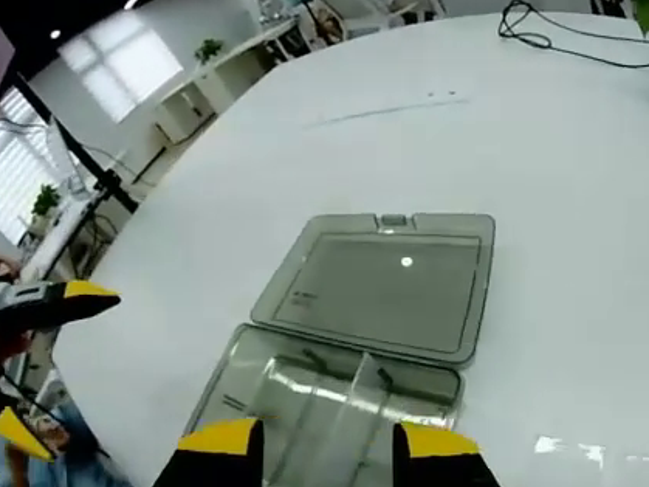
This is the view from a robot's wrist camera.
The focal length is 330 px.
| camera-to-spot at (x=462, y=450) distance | 76 mm |
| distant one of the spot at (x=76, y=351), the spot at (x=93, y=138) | the spot at (x=93, y=138) |
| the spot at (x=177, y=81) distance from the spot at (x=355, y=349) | 5832 mm |
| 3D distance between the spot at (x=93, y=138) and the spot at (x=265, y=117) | 4663 mm |
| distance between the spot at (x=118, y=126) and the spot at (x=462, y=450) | 5418 mm |
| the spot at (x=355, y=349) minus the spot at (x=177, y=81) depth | -4457 mm |
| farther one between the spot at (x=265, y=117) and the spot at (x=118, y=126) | the spot at (x=118, y=126) |
